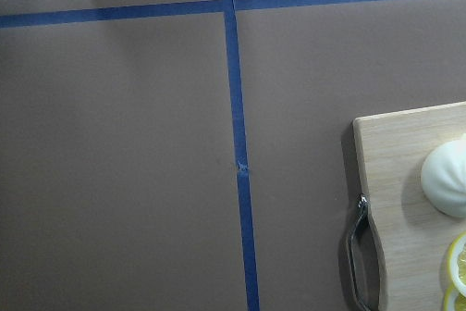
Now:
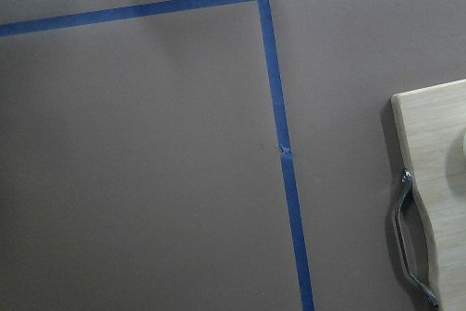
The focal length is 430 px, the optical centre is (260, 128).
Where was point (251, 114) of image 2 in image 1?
[210, 128]
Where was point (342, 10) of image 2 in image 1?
[309, 28]
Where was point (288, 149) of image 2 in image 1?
[245, 166]
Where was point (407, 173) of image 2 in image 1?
[363, 199]
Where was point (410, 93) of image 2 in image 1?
[372, 117]
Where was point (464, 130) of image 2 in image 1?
[423, 159]
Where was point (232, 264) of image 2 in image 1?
[180, 279]
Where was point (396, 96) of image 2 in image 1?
[357, 120]
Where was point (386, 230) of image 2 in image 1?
[339, 255]
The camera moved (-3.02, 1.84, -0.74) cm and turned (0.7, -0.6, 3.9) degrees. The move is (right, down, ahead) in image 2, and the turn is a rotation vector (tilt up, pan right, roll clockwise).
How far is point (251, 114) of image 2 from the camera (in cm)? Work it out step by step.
In image 1: (210, 128)
Lens distortion: small
Without the rotation = (210, 128) rotated by (-0.7, 0.6, -3.9) degrees = (215, 136)
Shift in x = 215 − 251 = -36 px
Pixels from centre = 215 − 260 = -45 px
Depth = (focal length × move right − pixels from centre × move ahead) ÷ shift = (430 × (-3.02) − (-45) × (-0.74)) ÷ (-36) = (-1298.6 − 33.3) ÷ (-36) = -1331.9 ÷ (-36) = 37.0 cm
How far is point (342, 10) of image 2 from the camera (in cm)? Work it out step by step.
In image 1: (309, 28)
Lens distortion: small
Without the rotation = (309, 28) rotated by (-0.7, 0.6, -3.9) degrees = (307, 30)
Shift in x = 307 − 342 = -35 px
Pixels from centre = 307 − 260 = 47 px
Depth = (focal length × move right − pixels from centre × move ahead) ÷ shift = (430 × (-3.02) − 47 × (-0.74)) ÷ (-35) = (-1298.6 − (-34.78)) ÷ (-35) = -1263.82 ÷ (-35) = 36.1 cm
